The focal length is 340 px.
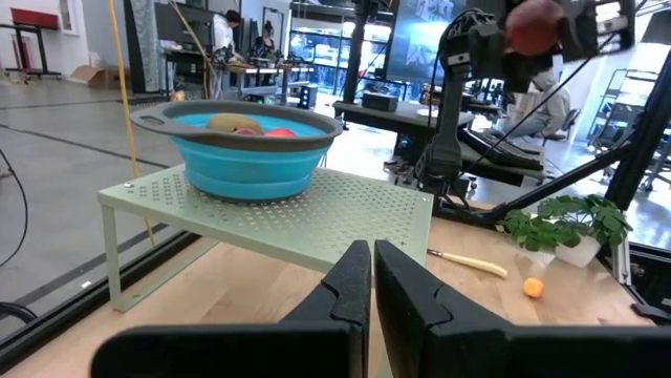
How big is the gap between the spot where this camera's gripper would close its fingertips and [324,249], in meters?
0.183

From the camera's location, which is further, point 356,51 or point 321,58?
point 321,58

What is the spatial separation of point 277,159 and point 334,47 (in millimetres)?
4779

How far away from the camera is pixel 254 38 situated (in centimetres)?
469.3

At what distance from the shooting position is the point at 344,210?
0.368 meters

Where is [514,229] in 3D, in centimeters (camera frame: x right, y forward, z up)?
(36.4, 69.7, -7.6)

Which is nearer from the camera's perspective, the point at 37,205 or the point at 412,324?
the point at 412,324

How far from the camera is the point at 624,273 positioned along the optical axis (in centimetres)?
62.6

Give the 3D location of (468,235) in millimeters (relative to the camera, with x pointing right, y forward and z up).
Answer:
(272, 708, -90)

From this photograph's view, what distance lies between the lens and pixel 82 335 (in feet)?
1.157

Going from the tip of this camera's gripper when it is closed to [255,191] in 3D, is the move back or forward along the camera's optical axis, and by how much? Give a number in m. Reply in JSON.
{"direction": "forward", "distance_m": 0.226}

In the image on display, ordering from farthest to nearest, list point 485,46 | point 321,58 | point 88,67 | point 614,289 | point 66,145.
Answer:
point 88,67
point 321,58
point 66,145
point 614,289
point 485,46

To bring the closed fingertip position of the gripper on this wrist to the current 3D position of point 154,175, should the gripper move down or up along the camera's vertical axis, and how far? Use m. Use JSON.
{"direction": "up", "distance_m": 0.038}

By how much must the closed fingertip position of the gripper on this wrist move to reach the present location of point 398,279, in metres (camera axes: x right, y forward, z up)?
(0.004, -0.032, -0.001)

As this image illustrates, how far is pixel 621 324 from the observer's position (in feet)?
1.638

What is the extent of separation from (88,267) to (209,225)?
6.120 ft

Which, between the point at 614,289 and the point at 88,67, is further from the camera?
the point at 88,67

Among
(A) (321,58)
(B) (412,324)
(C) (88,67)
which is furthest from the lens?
(C) (88,67)

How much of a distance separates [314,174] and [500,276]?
37.0 cm

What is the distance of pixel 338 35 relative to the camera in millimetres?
4643

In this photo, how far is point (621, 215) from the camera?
601mm

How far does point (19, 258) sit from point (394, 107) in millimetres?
1990

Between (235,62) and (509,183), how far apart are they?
161.53 inches

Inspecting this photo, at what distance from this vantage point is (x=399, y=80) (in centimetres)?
120.5

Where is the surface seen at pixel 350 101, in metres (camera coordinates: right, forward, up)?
(0.051, 1.375, 0.369)

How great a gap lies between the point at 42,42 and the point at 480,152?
6.774 metres

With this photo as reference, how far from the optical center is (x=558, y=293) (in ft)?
1.815
